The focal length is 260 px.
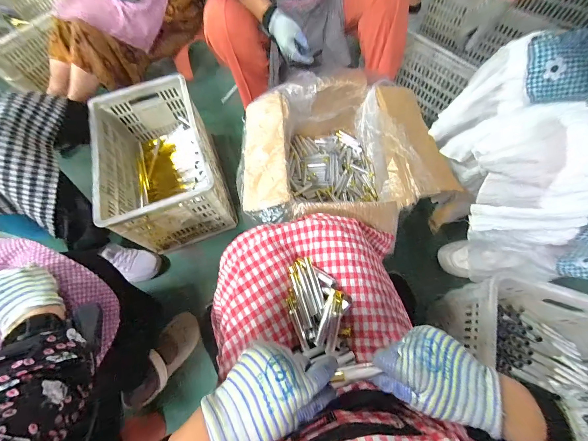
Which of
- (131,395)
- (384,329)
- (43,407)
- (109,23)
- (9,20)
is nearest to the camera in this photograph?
(43,407)

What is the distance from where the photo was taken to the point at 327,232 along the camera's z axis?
47.3cm

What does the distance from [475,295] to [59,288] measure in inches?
29.82

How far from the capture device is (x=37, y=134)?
2.094 feet

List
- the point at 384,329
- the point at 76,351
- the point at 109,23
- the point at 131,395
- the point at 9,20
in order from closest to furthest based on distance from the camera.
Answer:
the point at 76,351
the point at 384,329
the point at 131,395
the point at 109,23
the point at 9,20

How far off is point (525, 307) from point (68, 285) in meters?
0.909

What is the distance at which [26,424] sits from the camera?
0.795ft

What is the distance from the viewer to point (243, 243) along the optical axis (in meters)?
0.473

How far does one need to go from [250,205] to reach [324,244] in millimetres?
231

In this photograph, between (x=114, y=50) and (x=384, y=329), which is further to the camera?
(x=114, y=50)

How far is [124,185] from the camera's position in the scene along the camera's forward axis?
79.8 cm

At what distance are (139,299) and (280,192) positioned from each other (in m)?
0.438

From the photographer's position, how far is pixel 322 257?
45.3 cm

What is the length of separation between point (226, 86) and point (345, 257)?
1.126 metres

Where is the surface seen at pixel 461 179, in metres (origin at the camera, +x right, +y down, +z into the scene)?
(0.440, -0.108, 0.676)

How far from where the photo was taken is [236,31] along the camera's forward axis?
719 mm

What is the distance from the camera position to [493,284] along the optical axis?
0.497 meters

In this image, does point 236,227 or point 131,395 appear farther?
point 236,227

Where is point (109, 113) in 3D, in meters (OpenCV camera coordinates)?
(-0.617, -0.357, 0.855)

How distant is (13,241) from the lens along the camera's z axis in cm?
43.3

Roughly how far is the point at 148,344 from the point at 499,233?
0.880m

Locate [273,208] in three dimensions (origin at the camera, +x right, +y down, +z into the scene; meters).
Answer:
(-0.048, -0.027, 0.586)

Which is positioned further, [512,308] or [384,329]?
[512,308]
